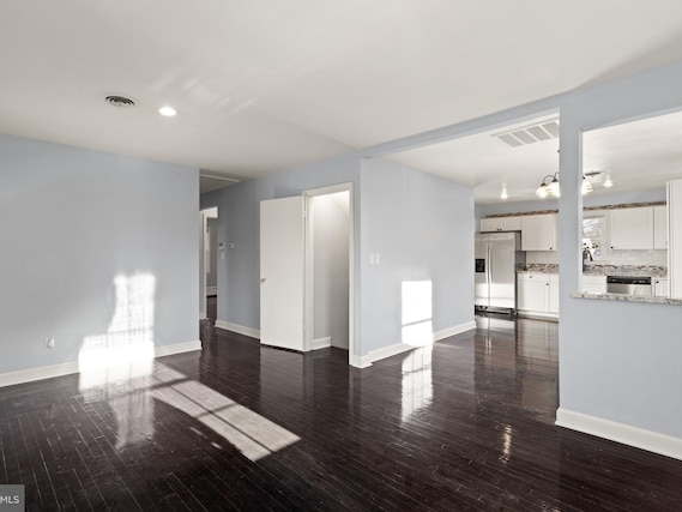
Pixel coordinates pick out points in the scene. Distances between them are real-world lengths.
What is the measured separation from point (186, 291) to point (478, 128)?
13.0 feet

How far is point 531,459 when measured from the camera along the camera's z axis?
240cm

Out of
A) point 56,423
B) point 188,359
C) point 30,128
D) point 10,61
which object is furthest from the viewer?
point 188,359

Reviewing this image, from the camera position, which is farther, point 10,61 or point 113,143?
point 113,143

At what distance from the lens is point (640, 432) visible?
2.58 meters

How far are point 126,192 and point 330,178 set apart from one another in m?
2.45

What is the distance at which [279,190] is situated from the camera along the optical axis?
17.9ft

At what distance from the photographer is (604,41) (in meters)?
2.23

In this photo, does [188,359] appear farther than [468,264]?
No

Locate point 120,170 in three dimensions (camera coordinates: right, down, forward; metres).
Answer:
(-2.60, -1.00, 4.37)

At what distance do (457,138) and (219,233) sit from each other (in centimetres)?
439

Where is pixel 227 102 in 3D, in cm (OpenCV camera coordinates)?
(-89, -120, 294)

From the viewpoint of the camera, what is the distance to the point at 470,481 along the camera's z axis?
7.06 ft

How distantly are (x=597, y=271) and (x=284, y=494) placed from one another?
7.45 meters

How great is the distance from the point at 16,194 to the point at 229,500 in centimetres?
366

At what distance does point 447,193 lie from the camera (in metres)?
6.06

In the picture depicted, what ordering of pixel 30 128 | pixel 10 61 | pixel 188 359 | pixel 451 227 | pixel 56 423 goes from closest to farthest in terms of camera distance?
pixel 10 61 → pixel 56 423 → pixel 30 128 → pixel 188 359 → pixel 451 227

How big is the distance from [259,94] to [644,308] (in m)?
3.03

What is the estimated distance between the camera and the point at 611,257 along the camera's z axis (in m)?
7.43

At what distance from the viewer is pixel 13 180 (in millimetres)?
3626

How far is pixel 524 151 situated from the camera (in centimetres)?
440

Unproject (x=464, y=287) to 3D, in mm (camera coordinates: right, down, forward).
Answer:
(2047, 518, 6436)
